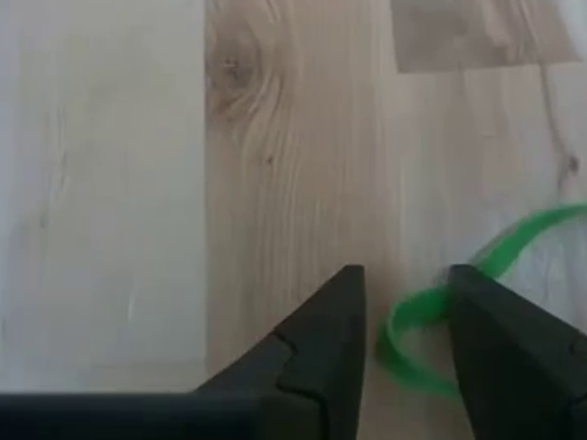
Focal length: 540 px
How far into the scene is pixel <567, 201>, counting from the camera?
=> 9.1 cm
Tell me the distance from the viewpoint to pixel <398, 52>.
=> 9.9 cm
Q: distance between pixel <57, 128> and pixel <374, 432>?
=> 8.1 cm
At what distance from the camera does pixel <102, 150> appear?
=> 10.5 cm
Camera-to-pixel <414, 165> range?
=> 9.6 cm
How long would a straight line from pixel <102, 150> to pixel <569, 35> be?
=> 9.0 cm
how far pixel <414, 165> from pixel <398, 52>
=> 2.2 cm
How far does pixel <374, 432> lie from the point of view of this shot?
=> 9.4 cm
